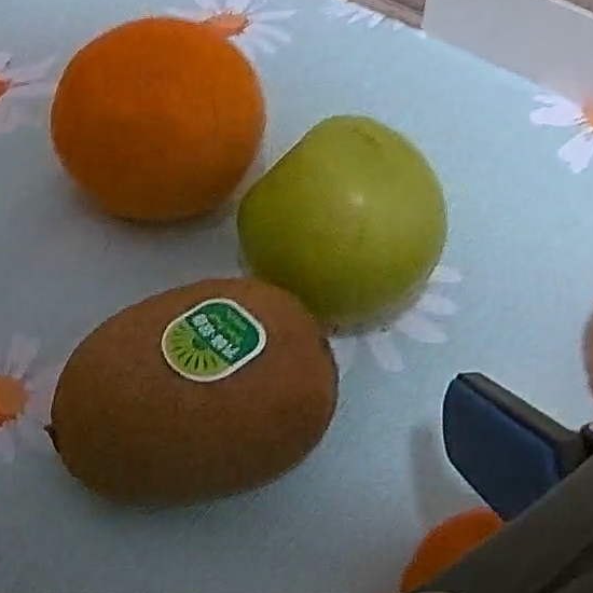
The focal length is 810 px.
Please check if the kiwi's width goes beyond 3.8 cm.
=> Yes.
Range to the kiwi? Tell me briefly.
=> 16.0 cm.
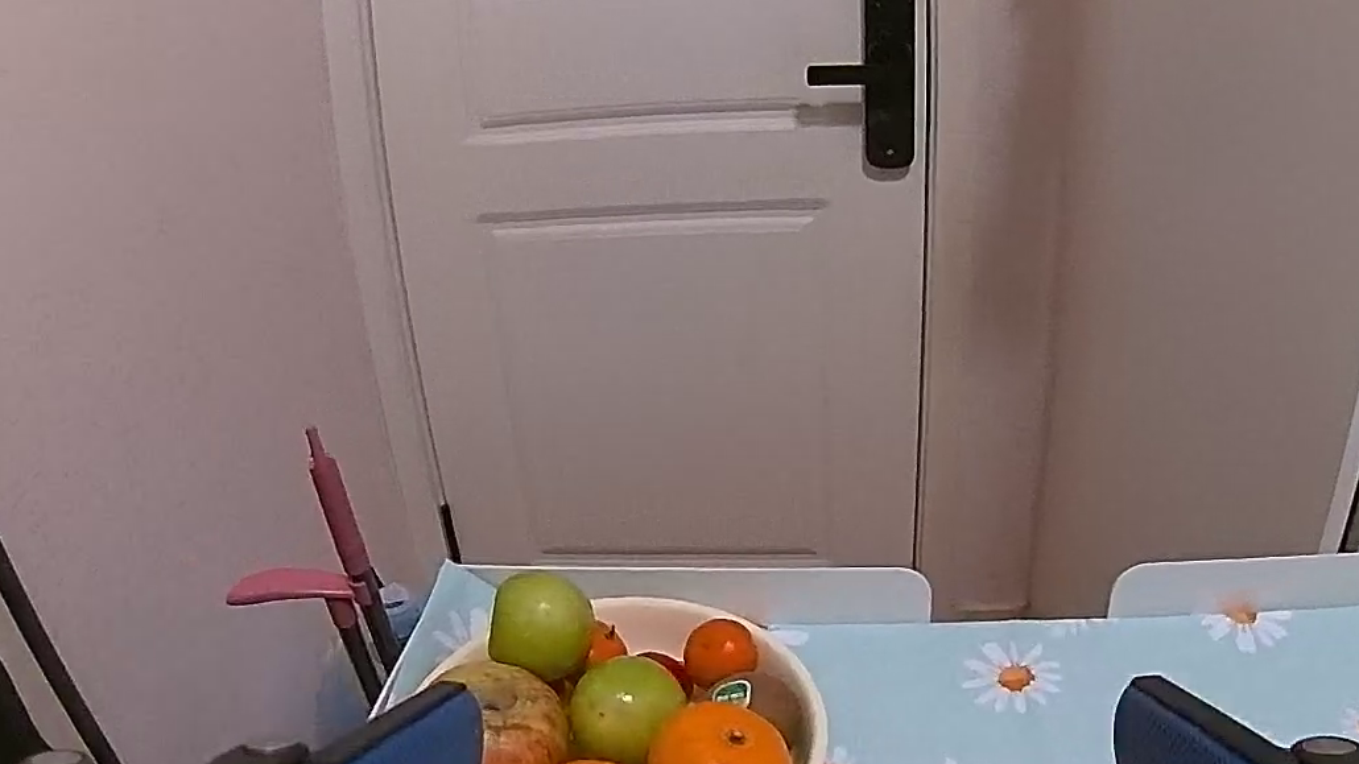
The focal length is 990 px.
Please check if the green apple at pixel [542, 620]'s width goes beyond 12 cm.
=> No.
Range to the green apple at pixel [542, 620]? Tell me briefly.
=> 43.6 cm.
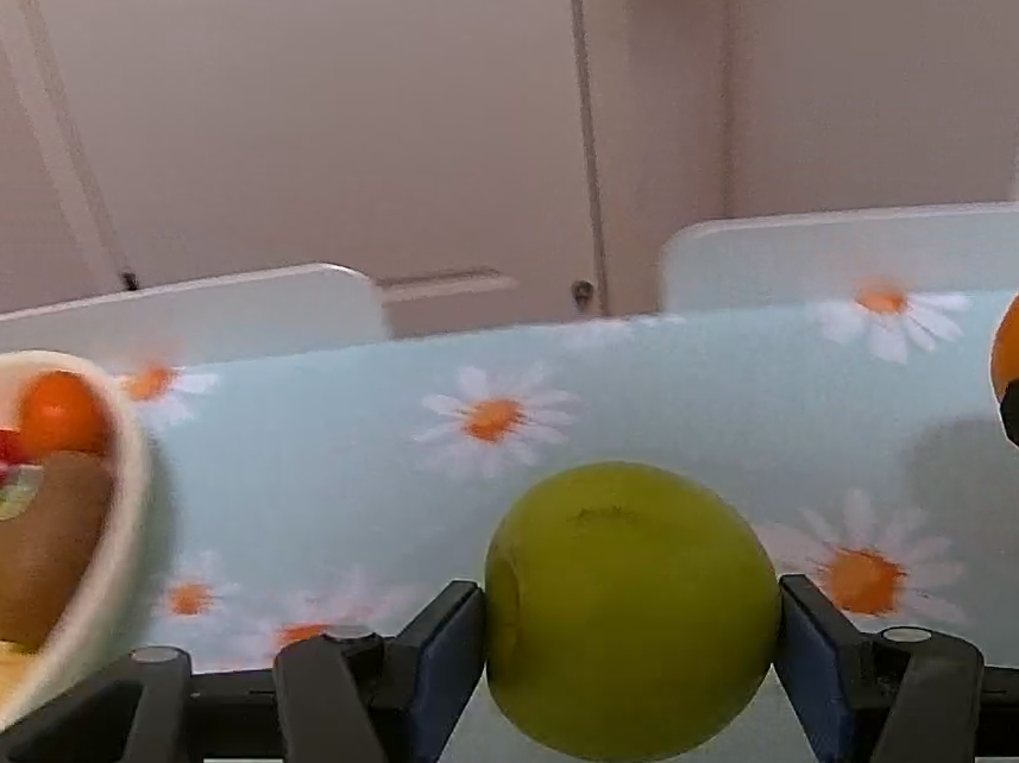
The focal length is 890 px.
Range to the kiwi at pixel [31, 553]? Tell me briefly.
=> 20.9 cm.
